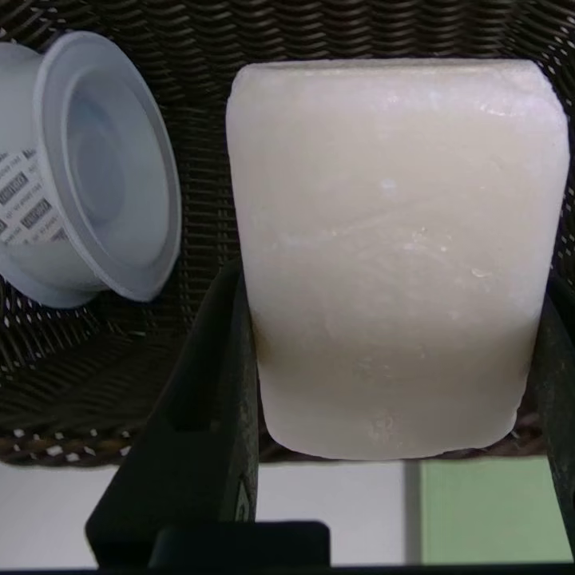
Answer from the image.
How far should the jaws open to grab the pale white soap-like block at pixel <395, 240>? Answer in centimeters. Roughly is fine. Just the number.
6
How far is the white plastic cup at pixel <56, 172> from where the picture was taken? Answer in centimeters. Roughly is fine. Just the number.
17
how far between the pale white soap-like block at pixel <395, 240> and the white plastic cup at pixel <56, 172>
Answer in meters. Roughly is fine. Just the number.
0.13
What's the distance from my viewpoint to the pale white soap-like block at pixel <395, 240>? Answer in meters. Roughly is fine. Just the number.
0.10
